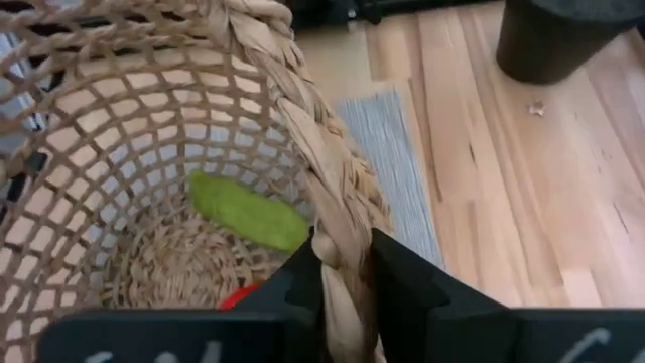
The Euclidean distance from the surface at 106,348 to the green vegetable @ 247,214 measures 23.3 cm.
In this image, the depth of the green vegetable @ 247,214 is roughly 26.6 cm.
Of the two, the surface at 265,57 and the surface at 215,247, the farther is the surface at 215,247.
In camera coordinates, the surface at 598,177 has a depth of 30.1 cm.
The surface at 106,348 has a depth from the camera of 3.6 cm.
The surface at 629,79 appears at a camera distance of 33.5 cm.
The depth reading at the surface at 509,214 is 30.0 cm.
